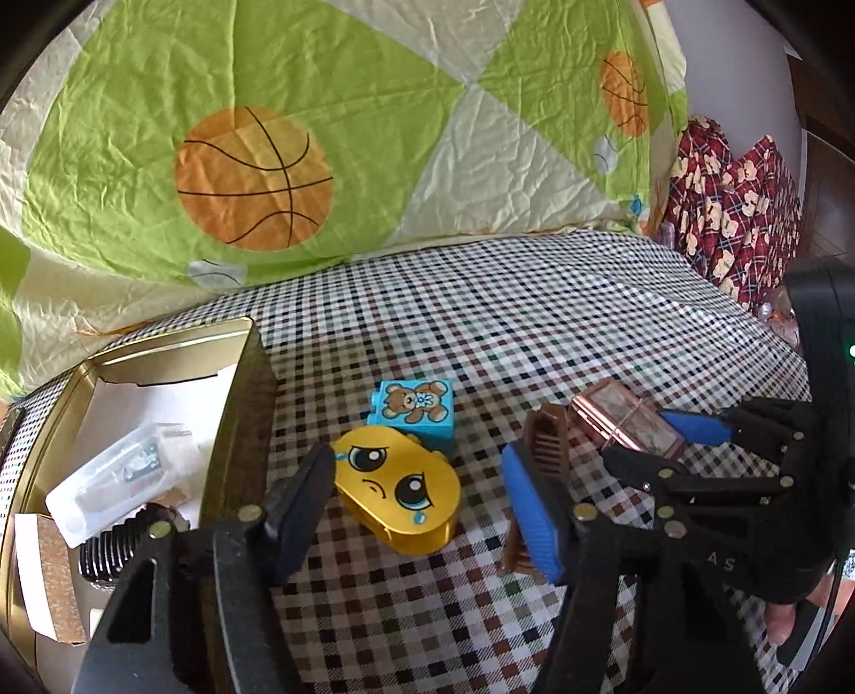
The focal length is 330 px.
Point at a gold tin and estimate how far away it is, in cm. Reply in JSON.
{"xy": [243, 406], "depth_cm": 15.3}
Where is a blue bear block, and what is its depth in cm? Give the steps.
Position in the image: (414, 409)
Opposite edges: (368, 414), (454, 418)
Span in the image = sqrt((454 - 368)**2 + (418 - 414)**2) = 86 px
Actual span ~ 4.2 cm
Distance = focal length * actual span / span in the image = 330 * 4.2 / 86 = 16.1 cm
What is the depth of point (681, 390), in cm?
19.0
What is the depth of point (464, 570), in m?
0.122
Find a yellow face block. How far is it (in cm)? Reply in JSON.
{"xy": [398, 494], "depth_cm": 12.2}
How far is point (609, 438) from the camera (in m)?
0.155
